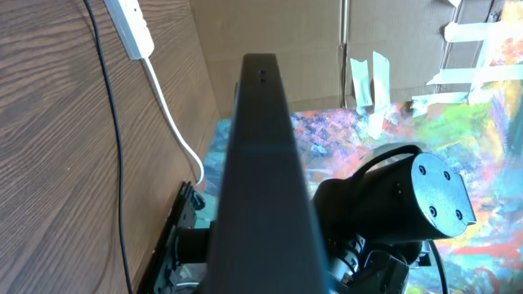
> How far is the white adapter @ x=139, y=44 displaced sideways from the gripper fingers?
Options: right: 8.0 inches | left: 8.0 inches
left: 8.0 inches
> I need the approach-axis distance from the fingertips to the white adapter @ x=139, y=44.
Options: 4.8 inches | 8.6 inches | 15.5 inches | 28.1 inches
15.5 inches
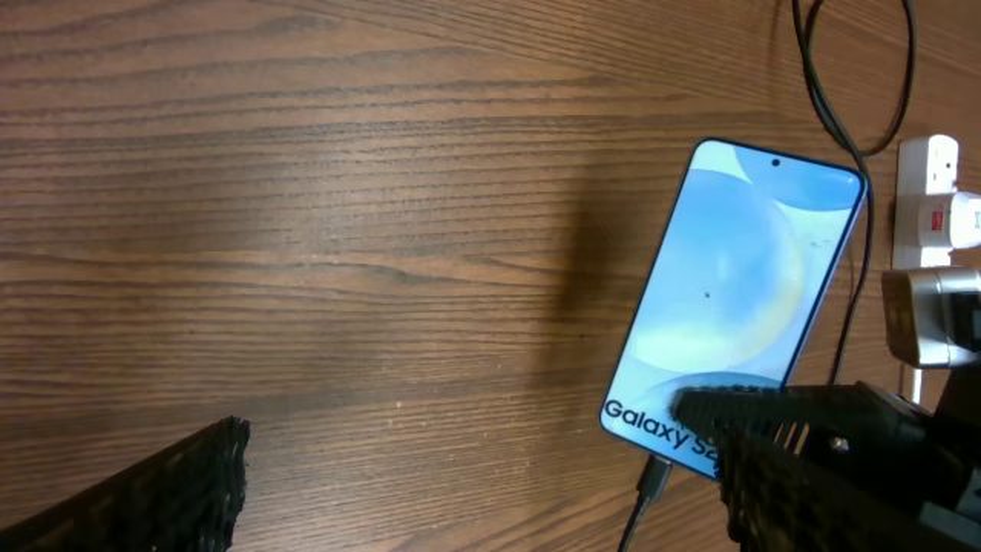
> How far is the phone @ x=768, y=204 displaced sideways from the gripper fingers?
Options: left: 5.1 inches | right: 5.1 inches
right: 5.1 inches
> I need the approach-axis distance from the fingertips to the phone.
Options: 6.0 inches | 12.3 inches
6.0 inches
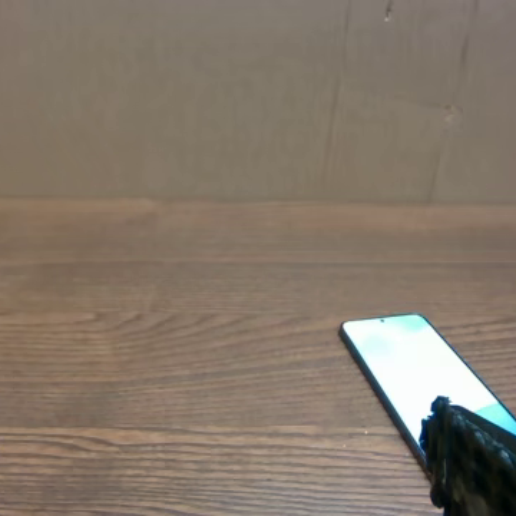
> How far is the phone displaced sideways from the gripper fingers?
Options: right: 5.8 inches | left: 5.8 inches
right: 5.8 inches
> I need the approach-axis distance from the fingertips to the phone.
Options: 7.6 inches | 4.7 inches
7.6 inches
